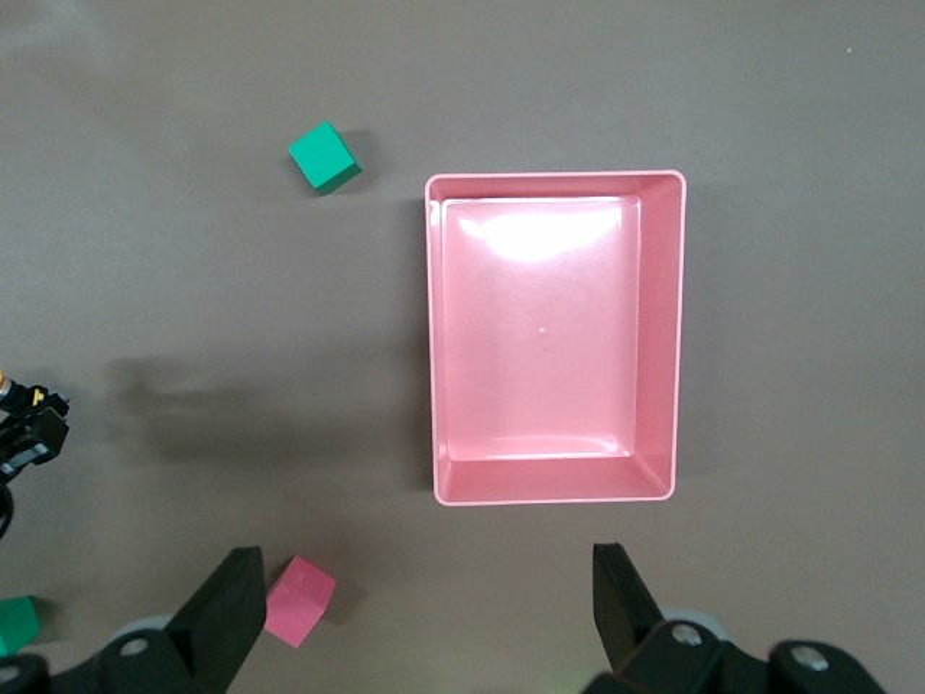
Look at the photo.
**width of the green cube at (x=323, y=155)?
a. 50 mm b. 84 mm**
a

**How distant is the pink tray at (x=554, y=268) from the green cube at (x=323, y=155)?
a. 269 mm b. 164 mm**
a

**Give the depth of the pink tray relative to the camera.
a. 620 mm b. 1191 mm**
a

